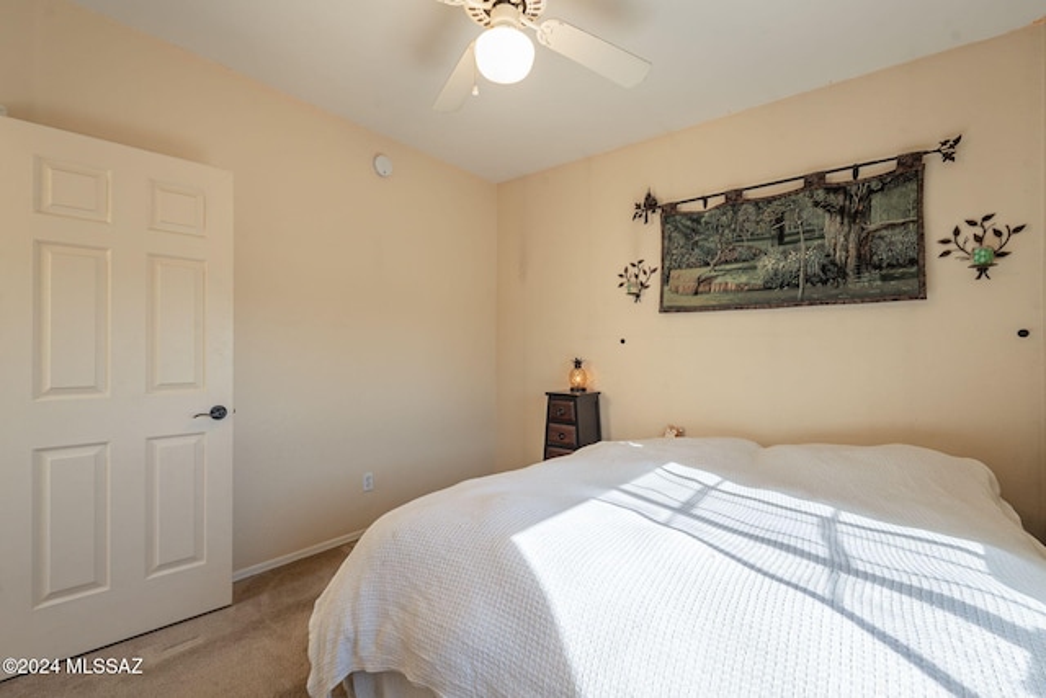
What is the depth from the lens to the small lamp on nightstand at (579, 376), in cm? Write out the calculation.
Edge pixels: (578, 357), (578, 392)
Real span across the view ≈ 24.7 cm
Span in pixels = 392 − 357 = 35 px
Focal length ≈ 440 px
Distance from the camera = focal length × real span ÷ span in pixels = 440 × 24.7 ÷ 35 = 310.5 cm
